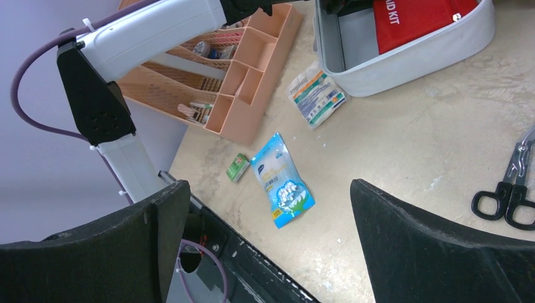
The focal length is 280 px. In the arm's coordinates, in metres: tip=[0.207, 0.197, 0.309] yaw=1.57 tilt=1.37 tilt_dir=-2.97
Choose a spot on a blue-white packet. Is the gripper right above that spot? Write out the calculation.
Blue-white packet: at (272, 163)
Spot straight below the gripper: (418, 236)
Error right in the image ≈ -0.236 m
Error up in the image ≈ 0.159 m
Image right, in the arm's axes = (cos(yaw), sin(yaw)) = (cos(1.57), sin(1.57)) = (0.001, 1.000)
Image up, in the arm's axes = (-sin(yaw), cos(yaw)) = (-1.000, 0.001)
Move = error right × image right + error up × image up = -0.236 × (0.001, 1.000) + 0.159 × (-1.000, 0.001) = (-0.159, -0.236) m
Target = tip + move = (0.207, 0.197) + (-0.159, -0.236) = (0.048, -0.039) m
Distance to move = √((-0.159)² + (-0.236)²) = 0.285 m
Lined up (within 0.02 m)? 0.285 ≥ 0.02, so no
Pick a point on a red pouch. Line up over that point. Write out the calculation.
Red pouch: at (407, 18)
Spot straight below the gripper: (418, 236)
Error right in the image ≈ 0.059 m (measured parallel to the ground, though from here the point appears left of the landing spot)
Error up in the image ≈ 0.319 m
Image right, in the arm's axes = (cos(yaw), sin(yaw)) = (cos(1.57), sin(1.57)) = (0.001, 1.000)
Image up, in the arm's axes = (-sin(yaw), cos(yaw)) = (-1.000, 0.001)
Move = error right × image right + error up × image up = 0.059 × (0.001, 1.000) + 0.319 × (-1.000, 0.001) = (-0.319, 0.059) m
Target = tip + move = (0.207, 0.197) + (-0.319, 0.059) = (-0.112, 0.256) m
Distance to move = √((-0.319)² + 0.059²) = 0.324 m
Lined up before the move (within 0.02 m)? 0.324 ≥ 0.02, so no
